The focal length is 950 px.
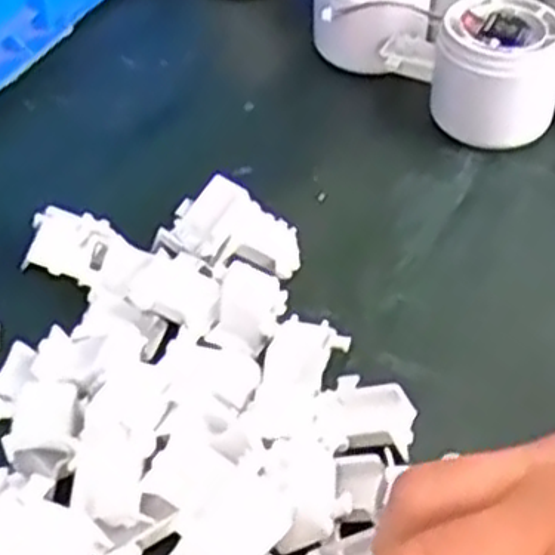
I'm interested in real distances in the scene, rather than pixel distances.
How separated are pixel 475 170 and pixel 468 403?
0.438 feet

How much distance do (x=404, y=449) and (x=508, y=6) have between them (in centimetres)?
22.2

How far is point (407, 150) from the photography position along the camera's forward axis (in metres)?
0.440

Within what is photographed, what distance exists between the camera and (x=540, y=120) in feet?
1.402

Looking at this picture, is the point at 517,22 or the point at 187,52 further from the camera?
the point at 187,52

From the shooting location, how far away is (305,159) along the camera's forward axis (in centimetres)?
43.1

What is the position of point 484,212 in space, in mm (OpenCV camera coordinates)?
(89, -28, 401)

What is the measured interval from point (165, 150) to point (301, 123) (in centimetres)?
6.5

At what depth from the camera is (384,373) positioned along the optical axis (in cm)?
33.8

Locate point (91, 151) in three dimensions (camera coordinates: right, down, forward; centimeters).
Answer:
(-8.5, -5.7, 43.9)

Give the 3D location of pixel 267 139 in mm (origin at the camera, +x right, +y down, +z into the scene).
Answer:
(-5, -64, 439)

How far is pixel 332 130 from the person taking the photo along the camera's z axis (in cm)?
44.8

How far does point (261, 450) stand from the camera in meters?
0.298

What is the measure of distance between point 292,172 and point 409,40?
0.093m

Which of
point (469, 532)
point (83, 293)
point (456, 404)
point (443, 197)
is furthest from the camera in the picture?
point (443, 197)

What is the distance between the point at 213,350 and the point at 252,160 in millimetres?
121

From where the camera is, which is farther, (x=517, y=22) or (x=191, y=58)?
(x=191, y=58)

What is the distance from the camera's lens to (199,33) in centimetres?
50.9

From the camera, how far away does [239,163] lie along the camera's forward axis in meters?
0.429

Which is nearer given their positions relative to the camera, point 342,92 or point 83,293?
point 83,293

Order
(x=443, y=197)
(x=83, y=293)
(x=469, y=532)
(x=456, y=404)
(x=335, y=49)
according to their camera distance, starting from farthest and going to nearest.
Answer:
(x=335, y=49) → (x=443, y=197) → (x=83, y=293) → (x=456, y=404) → (x=469, y=532)

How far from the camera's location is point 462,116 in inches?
16.80

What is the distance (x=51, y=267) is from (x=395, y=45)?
0.659 feet
